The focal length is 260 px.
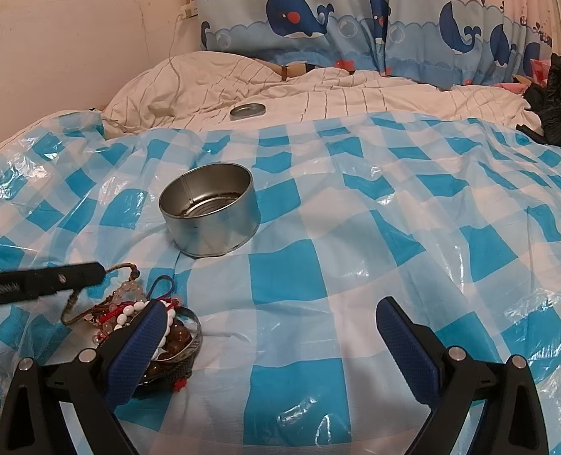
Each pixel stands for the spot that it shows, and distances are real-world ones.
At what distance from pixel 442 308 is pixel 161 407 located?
0.19 m

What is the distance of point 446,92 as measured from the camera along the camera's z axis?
0.61 metres

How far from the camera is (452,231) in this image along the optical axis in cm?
19.7

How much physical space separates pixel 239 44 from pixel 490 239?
1103mm

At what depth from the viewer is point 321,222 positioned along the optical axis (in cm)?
22.1

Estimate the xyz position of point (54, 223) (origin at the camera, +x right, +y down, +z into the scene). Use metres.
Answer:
(-0.362, -0.008, 0.290)

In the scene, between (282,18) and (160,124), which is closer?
(160,124)

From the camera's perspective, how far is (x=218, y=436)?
102 mm

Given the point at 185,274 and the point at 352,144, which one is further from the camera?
the point at 352,144

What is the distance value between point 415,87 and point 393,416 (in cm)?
89.5

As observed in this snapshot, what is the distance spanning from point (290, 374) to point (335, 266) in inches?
3.58

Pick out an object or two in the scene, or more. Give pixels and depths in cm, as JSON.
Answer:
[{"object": "open metal tin", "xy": [210, 218], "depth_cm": 21.3}, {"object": "small dish", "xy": [186, 351], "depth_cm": 14.6}, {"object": "round lid", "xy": [247, 110], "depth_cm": 66.0}, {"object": "checked plastic sheet", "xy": [352, 242], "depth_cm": 19.7}]

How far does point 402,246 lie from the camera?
6.77 inches

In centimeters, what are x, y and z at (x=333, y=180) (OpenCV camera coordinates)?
(5.9, -5.2, 27.7)

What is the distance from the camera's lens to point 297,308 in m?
0.18

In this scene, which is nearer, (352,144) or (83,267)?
(83,267)

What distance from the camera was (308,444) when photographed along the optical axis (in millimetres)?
94

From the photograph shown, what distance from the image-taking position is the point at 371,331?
151mm
